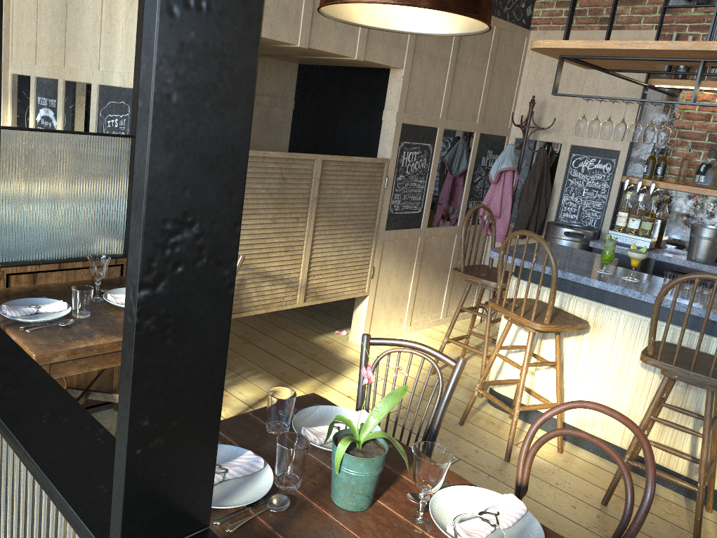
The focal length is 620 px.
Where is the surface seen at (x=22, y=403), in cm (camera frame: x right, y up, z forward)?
(-22, -9, 40)

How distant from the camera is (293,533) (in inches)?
54.8

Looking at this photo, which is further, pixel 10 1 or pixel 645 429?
pixel 10 1

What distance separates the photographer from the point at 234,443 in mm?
1706

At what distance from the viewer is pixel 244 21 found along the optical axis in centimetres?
25

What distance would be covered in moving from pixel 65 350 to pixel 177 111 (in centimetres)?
213

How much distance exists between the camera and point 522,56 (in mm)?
5282

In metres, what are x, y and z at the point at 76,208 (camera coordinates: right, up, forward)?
(-1.32, 0.28, 2.78)

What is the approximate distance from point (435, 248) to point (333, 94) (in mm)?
1899

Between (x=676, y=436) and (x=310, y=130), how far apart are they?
151 inches

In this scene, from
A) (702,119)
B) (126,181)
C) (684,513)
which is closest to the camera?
(126,181)

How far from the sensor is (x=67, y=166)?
269 centimetres

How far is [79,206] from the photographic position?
9.13 ft

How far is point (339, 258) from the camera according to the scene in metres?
4.22

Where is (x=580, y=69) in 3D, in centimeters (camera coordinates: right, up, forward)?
(174, 158, 503)

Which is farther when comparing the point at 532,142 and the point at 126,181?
the point at 532,142

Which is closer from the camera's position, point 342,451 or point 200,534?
point 200,534

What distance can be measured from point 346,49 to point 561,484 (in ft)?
8.85

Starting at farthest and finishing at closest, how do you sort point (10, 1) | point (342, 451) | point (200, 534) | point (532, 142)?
point (532, 142), point (10, 1), point (342, 451), point (200, 534)

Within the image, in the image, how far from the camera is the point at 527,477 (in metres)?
1.97

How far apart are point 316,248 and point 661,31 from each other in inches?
117

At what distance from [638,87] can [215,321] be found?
5155 mm

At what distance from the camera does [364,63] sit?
4125mm
